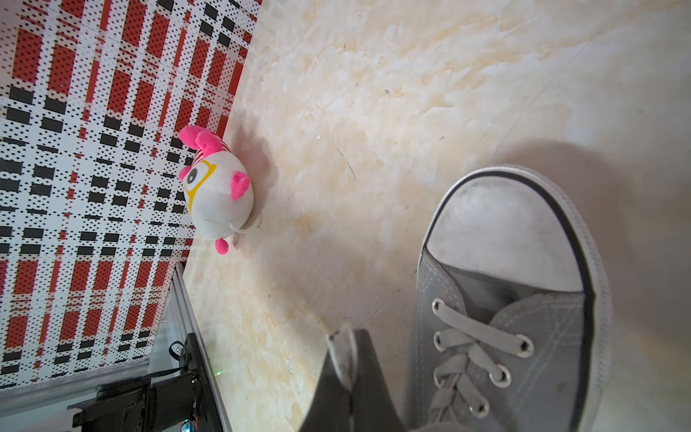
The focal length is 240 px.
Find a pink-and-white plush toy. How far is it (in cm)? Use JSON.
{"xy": [219, 195], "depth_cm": 32.4}
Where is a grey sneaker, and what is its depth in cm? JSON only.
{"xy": [509, 360], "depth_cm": 11.0}
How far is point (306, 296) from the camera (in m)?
0.268
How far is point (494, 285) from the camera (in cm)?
11.7
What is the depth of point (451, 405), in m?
0.118
